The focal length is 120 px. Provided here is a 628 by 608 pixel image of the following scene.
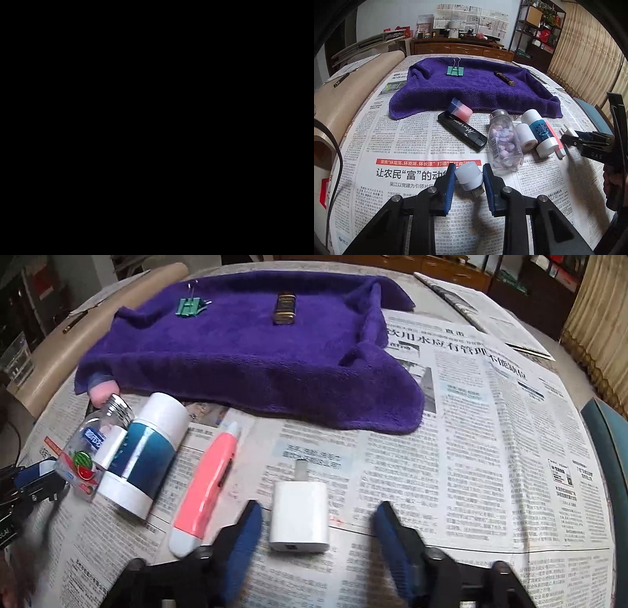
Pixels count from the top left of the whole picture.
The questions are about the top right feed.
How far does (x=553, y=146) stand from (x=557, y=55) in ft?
9.93

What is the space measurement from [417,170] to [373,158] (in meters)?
0.07

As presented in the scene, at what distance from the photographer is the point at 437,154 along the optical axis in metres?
0.14

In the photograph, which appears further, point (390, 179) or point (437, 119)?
point (437, 119)

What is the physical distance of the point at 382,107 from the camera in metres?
0.18

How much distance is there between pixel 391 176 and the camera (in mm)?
113

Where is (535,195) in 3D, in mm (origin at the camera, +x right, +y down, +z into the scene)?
(83, 74, 122)

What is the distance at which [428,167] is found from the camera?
0.13 meters

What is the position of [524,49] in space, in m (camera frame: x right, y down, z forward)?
(1.249, -1.977, 1.988)

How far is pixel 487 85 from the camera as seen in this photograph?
10.50 inches

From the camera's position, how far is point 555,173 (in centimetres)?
14.5

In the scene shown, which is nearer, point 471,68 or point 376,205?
point 376,205

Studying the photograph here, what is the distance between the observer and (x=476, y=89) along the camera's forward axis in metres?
0.18

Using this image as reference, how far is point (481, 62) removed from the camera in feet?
1.05

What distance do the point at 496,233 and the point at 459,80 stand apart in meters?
0.29

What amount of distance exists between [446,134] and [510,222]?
13.7cm

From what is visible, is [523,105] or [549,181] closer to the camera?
[549,181]
